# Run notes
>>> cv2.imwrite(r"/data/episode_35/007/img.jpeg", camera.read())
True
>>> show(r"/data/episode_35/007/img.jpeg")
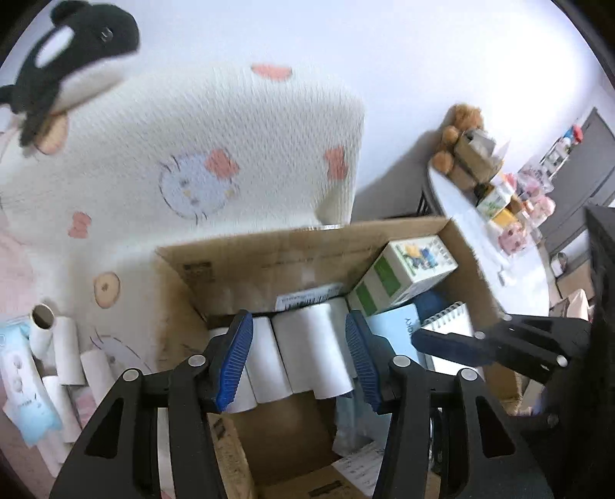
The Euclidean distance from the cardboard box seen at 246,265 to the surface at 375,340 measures eleven centimetres.
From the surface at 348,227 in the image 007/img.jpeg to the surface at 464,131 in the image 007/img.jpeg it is sixty-one centimetres.
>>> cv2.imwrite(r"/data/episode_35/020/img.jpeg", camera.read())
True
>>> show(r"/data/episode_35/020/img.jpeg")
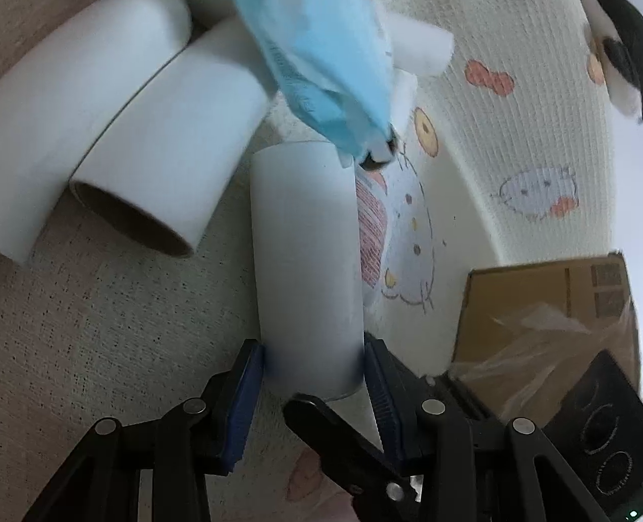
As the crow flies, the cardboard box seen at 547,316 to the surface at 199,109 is thirty-one centimetres.
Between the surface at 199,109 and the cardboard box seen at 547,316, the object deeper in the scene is the cardboard box seen at 547,316.
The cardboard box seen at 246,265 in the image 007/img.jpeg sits seventeen centimetres from the camera.
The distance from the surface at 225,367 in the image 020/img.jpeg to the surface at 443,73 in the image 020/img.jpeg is thirty-six centimetres.
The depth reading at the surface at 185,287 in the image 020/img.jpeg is eleven centimetres.
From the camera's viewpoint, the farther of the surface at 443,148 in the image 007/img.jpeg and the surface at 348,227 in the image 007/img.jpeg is the surface at 443,148 in the image 007/img.jpeg.
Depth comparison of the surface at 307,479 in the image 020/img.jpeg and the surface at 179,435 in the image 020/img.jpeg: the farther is the surface at 307,479 in the image 020/img.jpeg.
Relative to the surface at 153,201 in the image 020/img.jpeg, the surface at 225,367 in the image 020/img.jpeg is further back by five centimetres.
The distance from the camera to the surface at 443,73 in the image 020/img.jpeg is twenty-nine centimetres.
